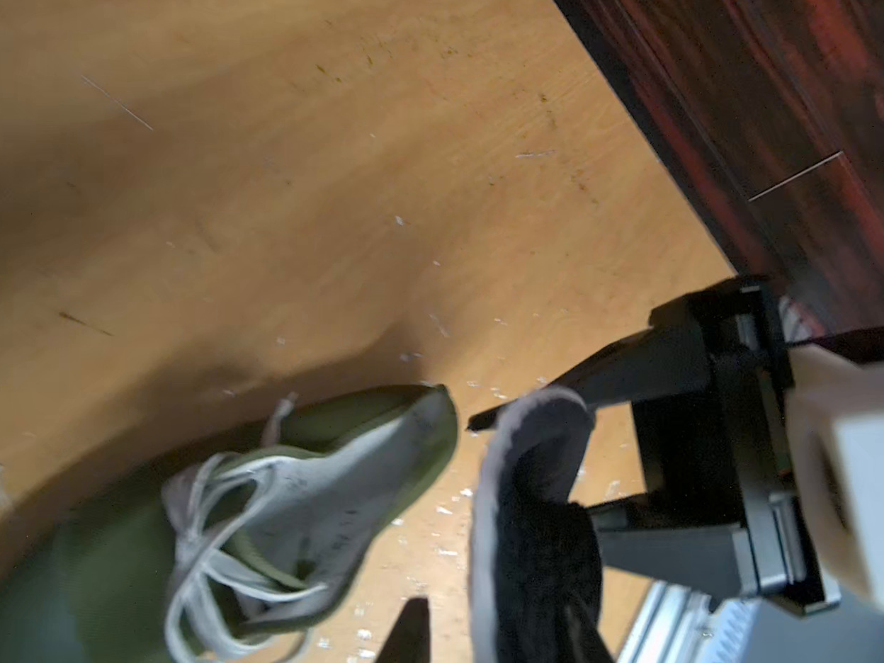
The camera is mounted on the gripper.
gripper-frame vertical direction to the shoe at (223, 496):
down
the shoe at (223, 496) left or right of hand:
left
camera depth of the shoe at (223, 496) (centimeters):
23.4
